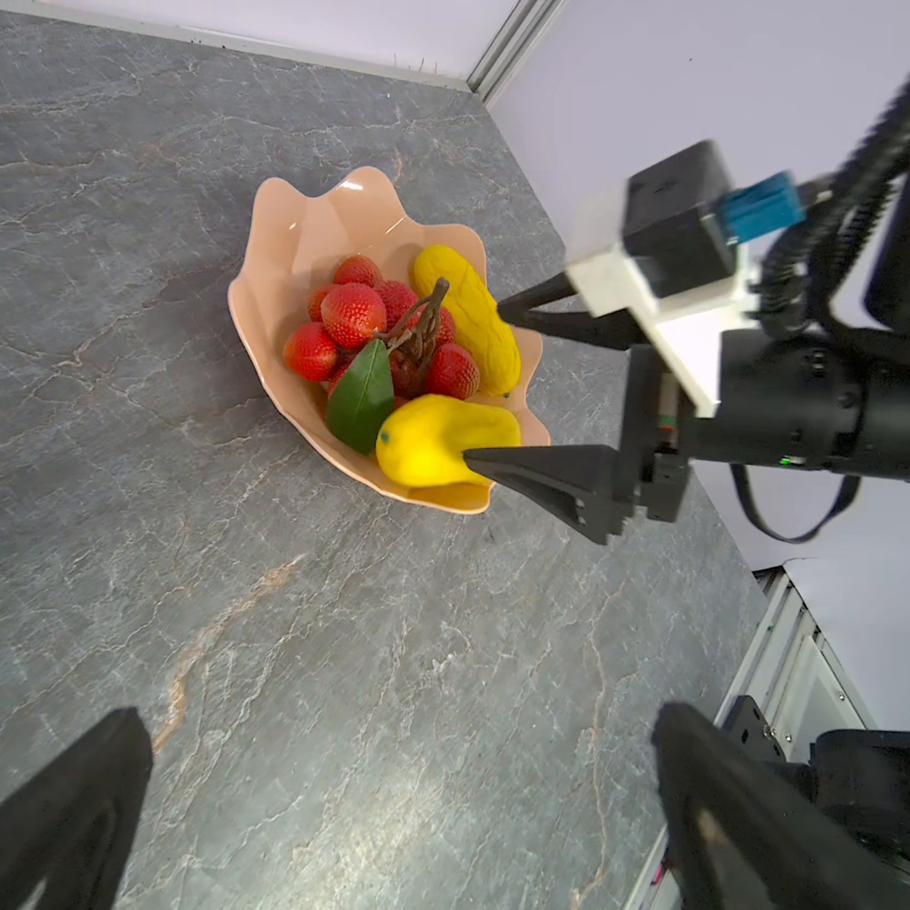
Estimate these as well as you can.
Measured horizontally, which side edge of the photo is a longer distance from the bowl seen at (x=308, y=232): left or right?
right
If the picture stays fixed, which way must the frame move to put the bowl seen at (x=308, y=232) in the centre, right or left?
left
